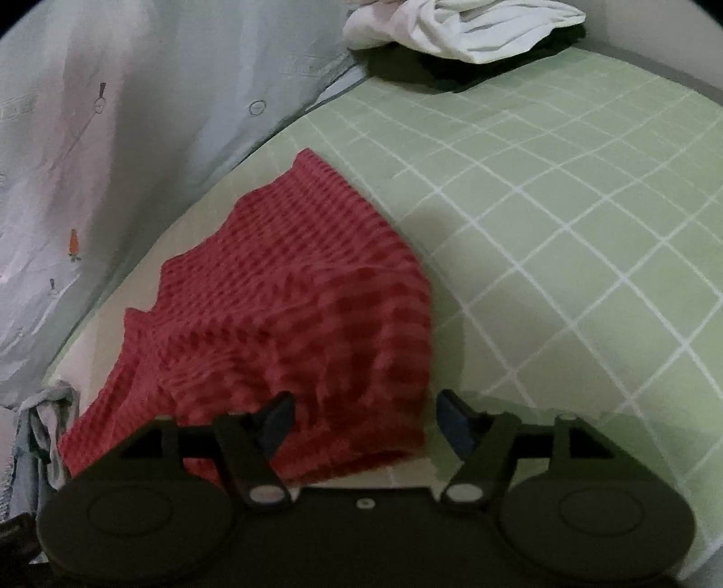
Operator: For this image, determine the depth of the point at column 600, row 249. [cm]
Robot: 14.8 centimetres or so.
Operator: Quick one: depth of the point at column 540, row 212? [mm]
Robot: About 181 millimetres from the camera.
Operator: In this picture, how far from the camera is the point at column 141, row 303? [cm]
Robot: I'd say 43.3 centimetres.
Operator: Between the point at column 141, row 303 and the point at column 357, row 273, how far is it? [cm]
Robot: approx 44.1 centimetres
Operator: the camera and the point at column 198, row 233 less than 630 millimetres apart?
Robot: yes
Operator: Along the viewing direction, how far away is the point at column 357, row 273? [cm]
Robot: It's 16.2 centimetres away.
